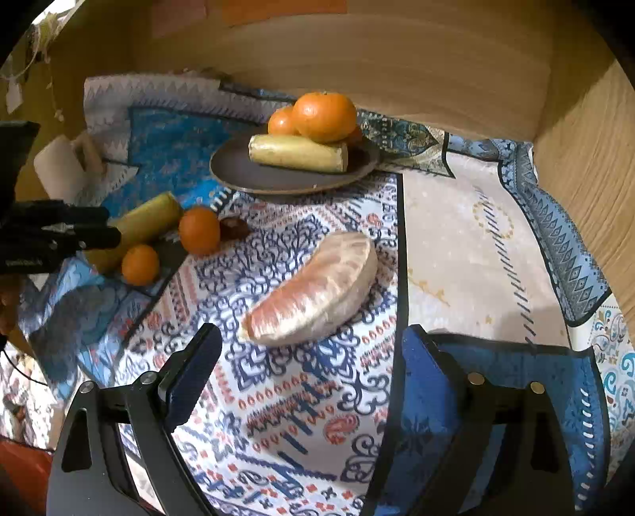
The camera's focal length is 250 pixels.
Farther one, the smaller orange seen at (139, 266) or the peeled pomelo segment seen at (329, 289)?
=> Probably the smaller orange.
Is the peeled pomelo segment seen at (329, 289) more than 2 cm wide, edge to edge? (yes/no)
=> yes
